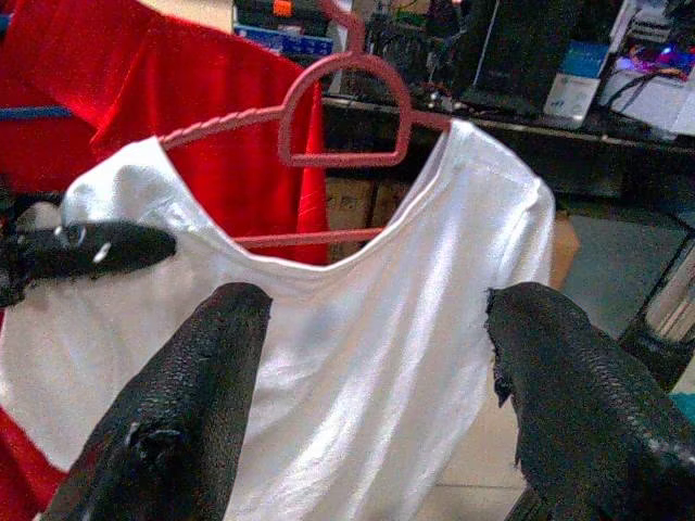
[request] How far does the spot at pixel (239, 162) lie from the point of view of this shot?
[reply] By my estimate, the spot at pixel (239, 162) is 0.391 m from the camera.
[request] How far does the spot at pixel (546, 384) lie from the point of view of this shot?
[reply] By my estimate, the spot at pixel (546, 384) is 0.078 m from the camera.
[request] How far does the spot at pixel (138, 38) lie from the point of view of this shot?
[reply] By my estimate, the spot at pixel (138, 38) is 0.323 m from the camera.
[request] How far does the spot at pixel (615, 448) lie from the point of view of this shot?
[reply] By my estimate, the spot at pixel (615, 448) is 0.061 m from the camera.
